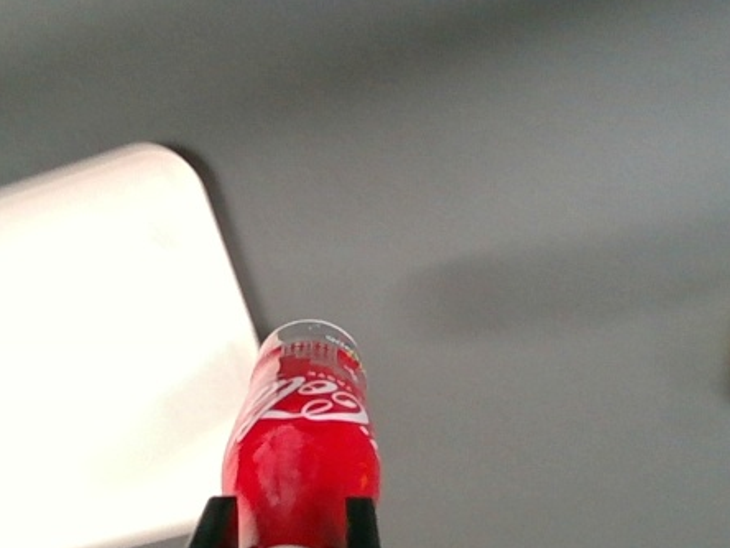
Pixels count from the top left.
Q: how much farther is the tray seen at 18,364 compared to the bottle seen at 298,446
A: Approximately 24.8cm.
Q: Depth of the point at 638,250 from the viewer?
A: Approximately 42.6cm.
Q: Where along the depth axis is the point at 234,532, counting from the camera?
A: Approximately 14.1cm.
